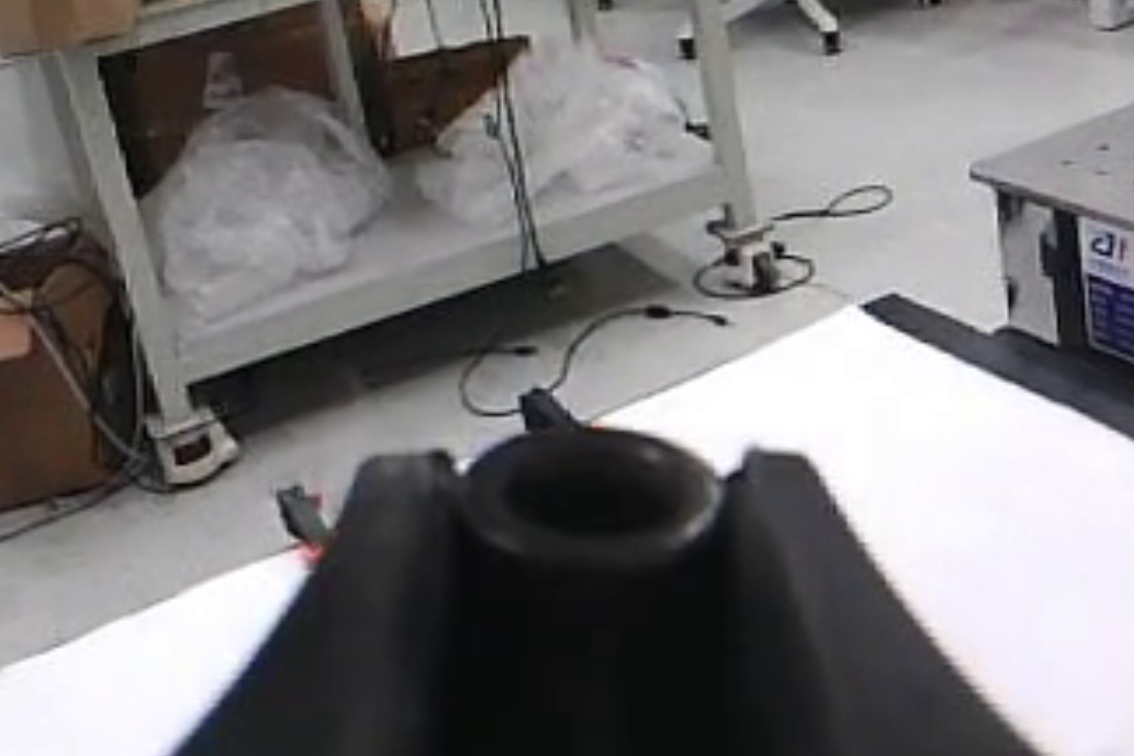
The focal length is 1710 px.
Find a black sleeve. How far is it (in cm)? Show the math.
Position in the image: (572, 750)
Opposite edges: (463, 706), (715, 717)
Span in the image = √((715 − 463)² + (717 − 706)²) = 252 px
Real span ≈ 1.6 cm
Distance from the camera = focal length × real span ÷ span in the image = 1710 × 1.6 ÷ 252 = 10.9 cm
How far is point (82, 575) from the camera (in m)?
2.175
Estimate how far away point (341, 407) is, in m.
2.504
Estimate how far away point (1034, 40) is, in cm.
355.4
